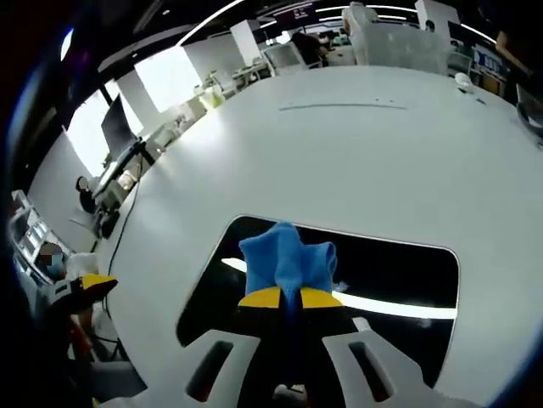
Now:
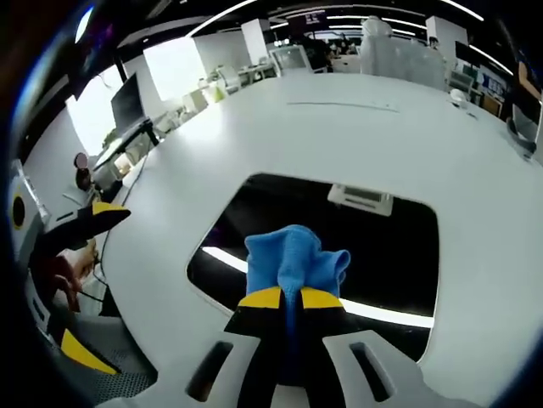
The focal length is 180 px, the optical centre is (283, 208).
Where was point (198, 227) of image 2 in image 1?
[189, 280]
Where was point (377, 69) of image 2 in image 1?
[373, 58]
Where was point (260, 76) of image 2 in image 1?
[255, 77]
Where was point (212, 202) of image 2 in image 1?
[200, 250]
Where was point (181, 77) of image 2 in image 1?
[177, 87]
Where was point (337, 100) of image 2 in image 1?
[335, 100]
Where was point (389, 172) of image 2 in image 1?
[403, 199]
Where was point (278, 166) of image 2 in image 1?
[269, 200]
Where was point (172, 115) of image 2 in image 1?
[171, 125]
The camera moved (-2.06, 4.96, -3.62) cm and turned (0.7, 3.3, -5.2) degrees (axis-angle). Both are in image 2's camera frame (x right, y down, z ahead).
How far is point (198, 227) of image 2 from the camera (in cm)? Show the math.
Match in image 1: (189, 280)
Lens distortion: too large to triangulate
Depth by eye: about 19.8 cm
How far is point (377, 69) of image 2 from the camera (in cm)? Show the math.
Match in image 1: (373, 58)
Lens distortion: too large to triangulate
Depth by eye: about 64.5 cm
